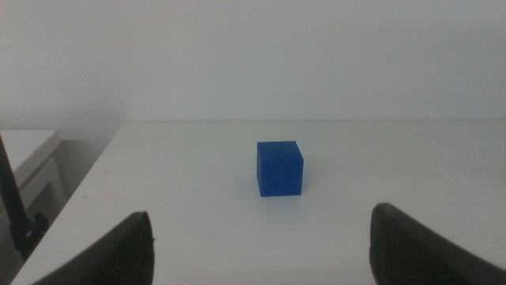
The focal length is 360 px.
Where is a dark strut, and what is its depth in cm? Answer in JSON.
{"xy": [17, 202], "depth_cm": 46.3}
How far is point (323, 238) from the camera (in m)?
0.371
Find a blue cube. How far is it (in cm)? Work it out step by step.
Position in the image: (279, 169)
Edge pixels: (280, 142), (280, 195)
Size in pixels = 195 - 142 = 53 px
Physical size ≈ 6.7 cm
Depth = focal length · physical size / size in pixels = 360 · 6.7 / 53 = 45.5 cm
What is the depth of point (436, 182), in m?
0.466
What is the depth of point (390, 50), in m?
0.596
